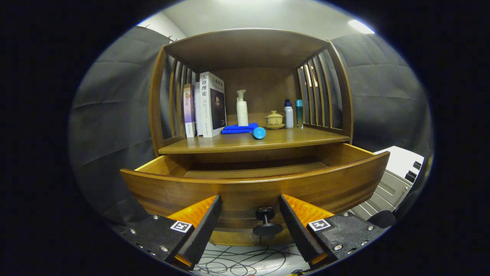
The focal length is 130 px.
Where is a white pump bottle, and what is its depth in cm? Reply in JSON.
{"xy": [242, 115], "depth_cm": 48.1}
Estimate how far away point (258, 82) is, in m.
0.543
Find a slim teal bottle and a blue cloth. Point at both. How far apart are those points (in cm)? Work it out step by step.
Slim teal bottle: pixel (298, 102), depth ≈ 47.6 cm
Blue cloth: pixel (230, 129), depth ≈ 45.7 cm
Gap across the image ≈ 31.1 cm
Depth gap = 47.6 − 45.7 = 1.9 cm
Distance = √(gap across the image² + depth gap²) = √(31.1² + 1.9²) = 31.2 cm
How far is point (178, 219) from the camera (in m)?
0.075
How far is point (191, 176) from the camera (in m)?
0.358
